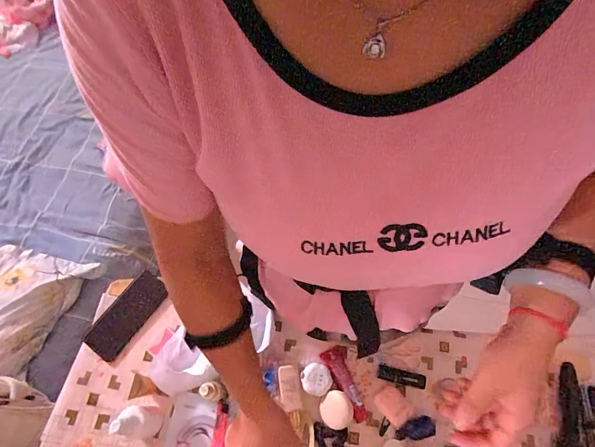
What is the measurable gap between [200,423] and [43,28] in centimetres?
165.3

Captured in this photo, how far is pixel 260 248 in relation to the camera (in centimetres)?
30.5

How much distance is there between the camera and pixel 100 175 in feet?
3.622

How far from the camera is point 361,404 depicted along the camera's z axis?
55.7cm

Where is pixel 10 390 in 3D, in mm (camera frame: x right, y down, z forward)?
(-546, 317, 649)

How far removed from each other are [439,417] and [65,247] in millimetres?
989

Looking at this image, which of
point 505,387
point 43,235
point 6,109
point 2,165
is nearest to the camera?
point 505,387

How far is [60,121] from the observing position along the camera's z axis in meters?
1.201

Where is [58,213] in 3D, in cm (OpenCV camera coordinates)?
(-71.8, -3.1, 102.7)

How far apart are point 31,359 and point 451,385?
921mm

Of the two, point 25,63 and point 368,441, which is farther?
point 25,63

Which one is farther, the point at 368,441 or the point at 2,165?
the point at 2,165

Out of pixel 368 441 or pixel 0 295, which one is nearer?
pixel 368 441

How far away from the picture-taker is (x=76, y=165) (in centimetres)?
111.5

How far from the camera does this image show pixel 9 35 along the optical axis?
138.0 centimetres

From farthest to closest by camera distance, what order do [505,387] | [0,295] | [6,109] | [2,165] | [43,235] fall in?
1. [6,109]
2. [2,165]
3. [43,235]
4. [0,295]
5. [505,387]

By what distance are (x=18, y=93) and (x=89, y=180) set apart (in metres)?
0.583

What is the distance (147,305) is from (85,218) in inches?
20.38

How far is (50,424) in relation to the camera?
1.888 ft

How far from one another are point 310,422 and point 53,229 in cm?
90.6

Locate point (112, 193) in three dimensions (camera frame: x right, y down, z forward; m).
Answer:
(-0.575, -0.094, 1.062)

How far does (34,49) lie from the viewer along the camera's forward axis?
1360 mm

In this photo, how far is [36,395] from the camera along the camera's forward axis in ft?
2.260
